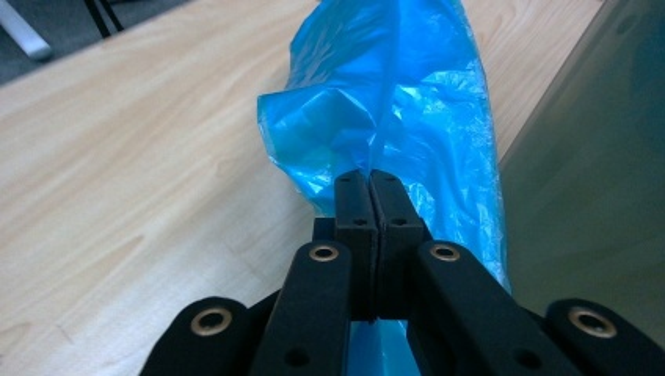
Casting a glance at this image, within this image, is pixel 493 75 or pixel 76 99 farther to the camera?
pixel 493 75

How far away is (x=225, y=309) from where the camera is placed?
2.41 inches

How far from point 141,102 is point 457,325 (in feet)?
0.998

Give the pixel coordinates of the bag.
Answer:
(392, 101)

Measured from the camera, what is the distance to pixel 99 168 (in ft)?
0.810

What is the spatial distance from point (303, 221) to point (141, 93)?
0.602ft

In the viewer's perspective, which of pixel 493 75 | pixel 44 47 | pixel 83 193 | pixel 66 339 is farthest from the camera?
pixel 44 47

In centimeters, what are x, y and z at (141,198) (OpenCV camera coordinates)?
(-13.3, 0.7, 23.7)

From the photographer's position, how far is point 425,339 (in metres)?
0.073

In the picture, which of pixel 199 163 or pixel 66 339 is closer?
pixel 66 339

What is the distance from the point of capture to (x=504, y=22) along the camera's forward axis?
0.385 meters

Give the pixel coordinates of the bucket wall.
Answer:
(596,188)

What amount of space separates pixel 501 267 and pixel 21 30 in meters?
1.651

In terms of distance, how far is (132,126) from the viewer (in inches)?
10.59

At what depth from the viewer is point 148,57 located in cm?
31.1

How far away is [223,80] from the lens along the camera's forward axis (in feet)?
0.993

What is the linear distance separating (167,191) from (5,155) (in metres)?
0.124

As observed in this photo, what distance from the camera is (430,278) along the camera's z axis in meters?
0.067

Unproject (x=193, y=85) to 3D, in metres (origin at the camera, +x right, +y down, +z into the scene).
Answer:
(-0.121, -0.090, 0.297)
